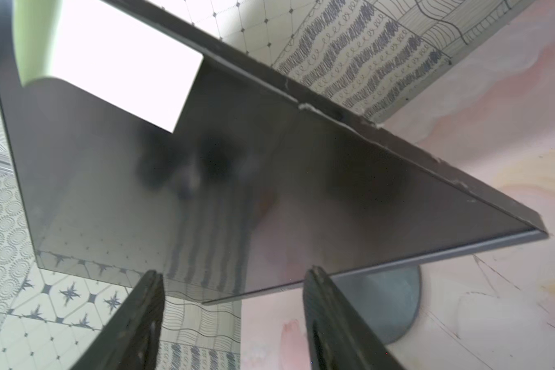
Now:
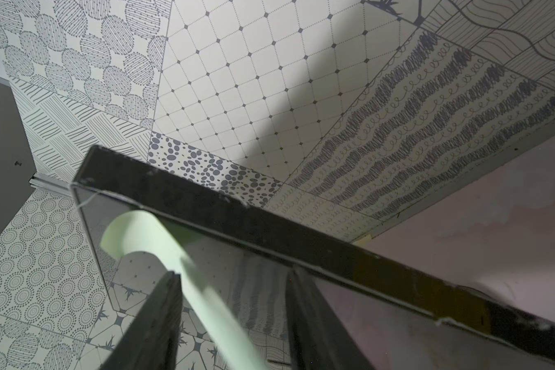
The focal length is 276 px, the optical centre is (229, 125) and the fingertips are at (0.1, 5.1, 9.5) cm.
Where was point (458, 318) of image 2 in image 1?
[316, 106]
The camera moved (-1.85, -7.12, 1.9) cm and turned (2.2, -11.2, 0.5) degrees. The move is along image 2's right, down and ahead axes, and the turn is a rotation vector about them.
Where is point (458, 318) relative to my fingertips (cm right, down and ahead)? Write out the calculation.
Same point in image 1: (316, 106)
Lens distortion: small
Corrected for the turn = (316, 106) rotated by (-2.2, 11.2, -0.5) degrees = (380, 114)
Shift in y = 114 − 318 = -204 px
Pixels from centre = 114 − 125 = -11 px
Depth = (focal length × move down − pixels from centre × move ahead) ÷ shift = (276 × (-7.12) − (-11) × 1.9) ÷ (-204) = (-1965.12 − (-20.9)) ÷ (-204) = -1944.22 ÷ (-204) = 9.5 cm
Right of the camera ≈ 7.9 cm
Down from the camera ≈ 6.2 cm
Offset = (right, down, depth) − fingertips = (7.9, 6.2, 9.5) − (0.1, 5.1, 9.5) = (7.8, 1.1, 0.0) cm
Would the fingertips close on that exact spot? no
